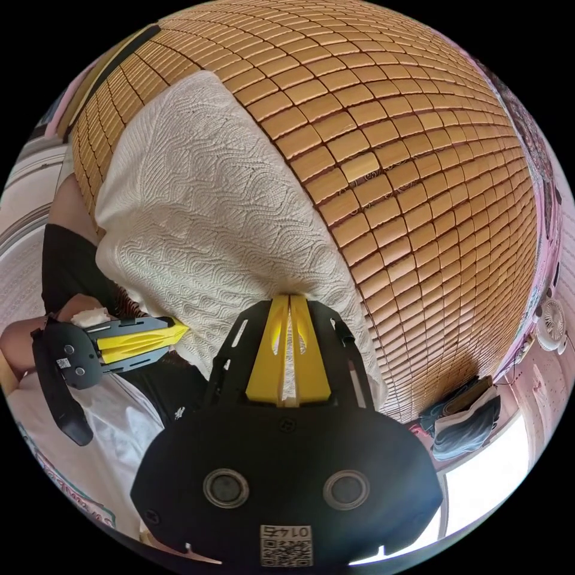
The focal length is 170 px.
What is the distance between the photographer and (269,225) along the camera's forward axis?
0.110 meters

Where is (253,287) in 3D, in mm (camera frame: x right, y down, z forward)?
(-27, -3, 137)

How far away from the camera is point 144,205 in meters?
0.103

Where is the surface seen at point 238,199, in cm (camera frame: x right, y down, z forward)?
(-3.2, -6.2, 10.2)

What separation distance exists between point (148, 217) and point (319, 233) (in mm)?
148

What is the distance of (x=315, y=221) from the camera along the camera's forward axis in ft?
0.364

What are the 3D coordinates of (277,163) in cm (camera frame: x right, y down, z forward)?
(-0.6, -8.5, 9.2)

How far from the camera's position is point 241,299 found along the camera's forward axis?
5.59 inches

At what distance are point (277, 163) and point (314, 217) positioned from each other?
4.5cm

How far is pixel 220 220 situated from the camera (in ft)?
0.366

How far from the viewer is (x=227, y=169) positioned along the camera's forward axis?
9.1cm

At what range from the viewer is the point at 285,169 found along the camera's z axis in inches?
3.74

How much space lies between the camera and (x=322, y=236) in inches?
4.53

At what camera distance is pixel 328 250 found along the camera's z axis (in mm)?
119
